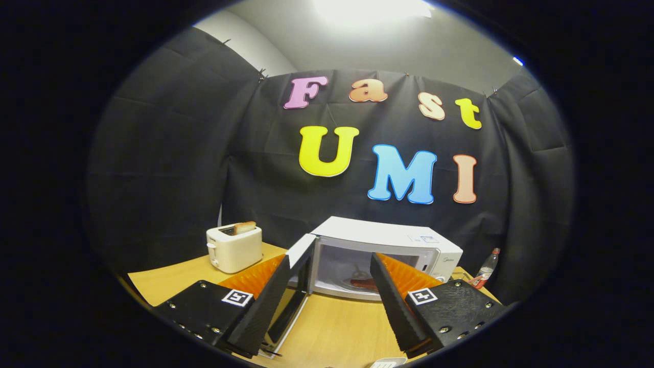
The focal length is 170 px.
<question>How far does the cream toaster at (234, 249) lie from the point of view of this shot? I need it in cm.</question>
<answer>43.7 cm</answer>
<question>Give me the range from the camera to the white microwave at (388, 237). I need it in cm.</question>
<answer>38.5 cm</answer>
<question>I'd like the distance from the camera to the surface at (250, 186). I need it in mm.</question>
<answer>856 mm</answer>
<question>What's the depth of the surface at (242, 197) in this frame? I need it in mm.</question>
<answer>845 mm</answer>
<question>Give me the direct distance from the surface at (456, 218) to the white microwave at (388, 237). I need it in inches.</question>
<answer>22.5 in</answer>
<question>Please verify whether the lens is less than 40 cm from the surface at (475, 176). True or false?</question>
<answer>false</answer>
